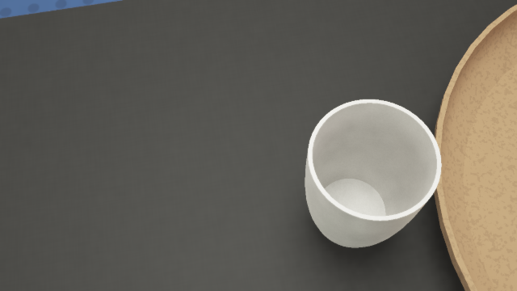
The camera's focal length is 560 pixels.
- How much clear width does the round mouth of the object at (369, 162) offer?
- Approx. 52 millimetres.
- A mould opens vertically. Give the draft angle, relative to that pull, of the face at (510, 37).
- Approx. 44°.
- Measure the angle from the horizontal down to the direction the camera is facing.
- Approx. 65°.
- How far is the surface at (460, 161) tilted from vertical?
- Approx. 61°.
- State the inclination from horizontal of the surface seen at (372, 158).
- Approx. 81°.
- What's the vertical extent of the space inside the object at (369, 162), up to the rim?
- Approx. 70 millimetres.
